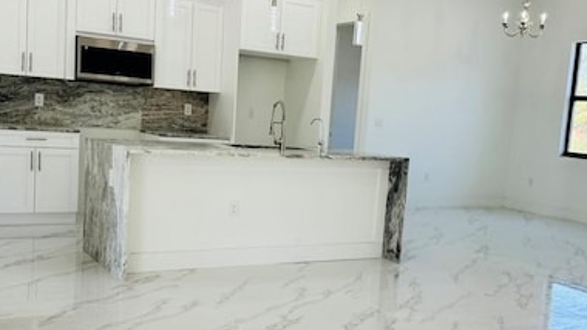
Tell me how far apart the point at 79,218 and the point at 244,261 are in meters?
2.06

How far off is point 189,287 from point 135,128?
303cm

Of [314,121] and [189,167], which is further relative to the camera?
[314,121]

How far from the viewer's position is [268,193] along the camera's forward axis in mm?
5467

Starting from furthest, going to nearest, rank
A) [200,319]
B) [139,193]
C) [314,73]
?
1. [314,73]
2. [139,193]
3. [200,319]

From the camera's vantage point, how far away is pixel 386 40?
8.73 meters

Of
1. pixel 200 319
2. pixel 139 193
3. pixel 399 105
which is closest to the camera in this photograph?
pixel 200 319

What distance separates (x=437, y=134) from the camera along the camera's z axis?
9.36m

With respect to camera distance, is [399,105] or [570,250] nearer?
[570,250]

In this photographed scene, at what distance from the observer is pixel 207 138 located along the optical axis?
7.08 metres

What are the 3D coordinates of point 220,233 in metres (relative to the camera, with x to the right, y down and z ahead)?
(-0.55, 0.52, 5.28)

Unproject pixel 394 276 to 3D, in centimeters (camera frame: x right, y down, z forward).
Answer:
(77, 85, 532)

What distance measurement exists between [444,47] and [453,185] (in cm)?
188

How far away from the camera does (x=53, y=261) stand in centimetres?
517

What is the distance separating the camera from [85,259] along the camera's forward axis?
5.26 m

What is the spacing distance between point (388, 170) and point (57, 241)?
111 inches

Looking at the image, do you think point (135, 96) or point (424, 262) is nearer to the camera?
point (424, 262)

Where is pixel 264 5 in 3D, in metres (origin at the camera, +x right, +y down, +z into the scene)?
(-0.28, -1.56, 6.98)

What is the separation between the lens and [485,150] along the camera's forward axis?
32.3 ft

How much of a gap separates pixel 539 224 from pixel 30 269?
6090 millimetres

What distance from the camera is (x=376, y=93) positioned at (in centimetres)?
873

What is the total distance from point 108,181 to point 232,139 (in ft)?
7.66

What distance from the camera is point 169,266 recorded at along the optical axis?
508cm
